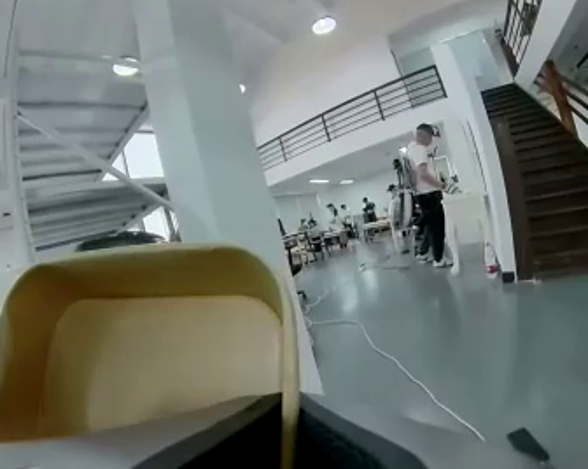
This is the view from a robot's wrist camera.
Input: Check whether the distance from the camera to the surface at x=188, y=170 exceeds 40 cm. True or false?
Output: True.
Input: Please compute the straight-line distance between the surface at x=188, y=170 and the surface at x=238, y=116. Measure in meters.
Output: 0.277 m.
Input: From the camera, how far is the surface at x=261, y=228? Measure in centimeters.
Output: 84.7 cm.
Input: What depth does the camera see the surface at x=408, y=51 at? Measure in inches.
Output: 245.6 in.
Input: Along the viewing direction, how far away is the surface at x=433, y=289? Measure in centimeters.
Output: 221.1 cm.
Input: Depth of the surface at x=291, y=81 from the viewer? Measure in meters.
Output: 7.174 m.
